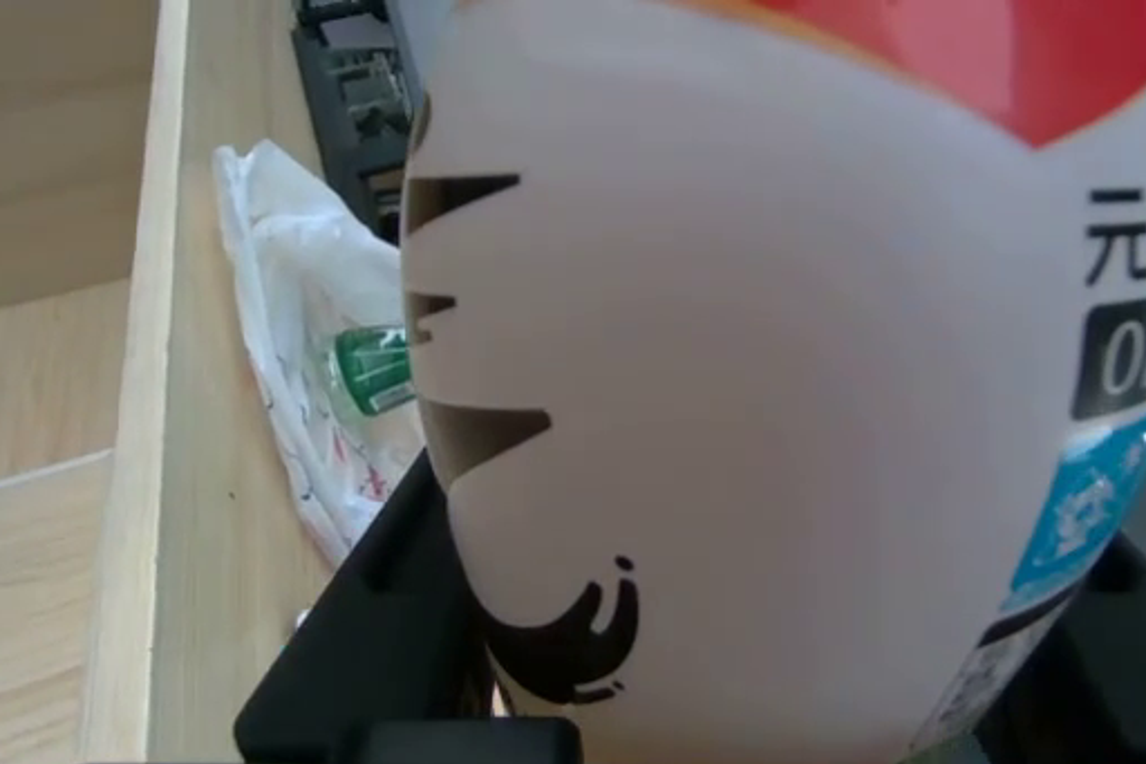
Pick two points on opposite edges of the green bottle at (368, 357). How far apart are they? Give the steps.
Real span: about 6.6 cm
Opposite edges: (364, 327), (377, 413)
Apparent span = sqrt((377 - 364)^2 + (413 - 327)^2) = 87 px
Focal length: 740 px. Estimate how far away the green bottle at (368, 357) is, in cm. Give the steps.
Depth = focal length * real span / apparent span = 740 * 6.6 / 87 = 56.1 cm
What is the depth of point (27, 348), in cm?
95.1
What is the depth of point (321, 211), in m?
0.49
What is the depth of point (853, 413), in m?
0.06
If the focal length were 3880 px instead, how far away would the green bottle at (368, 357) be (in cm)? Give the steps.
Depth = focal length * real span / apparent span = 3880 * 6.6 / 87 = 294.3 cm
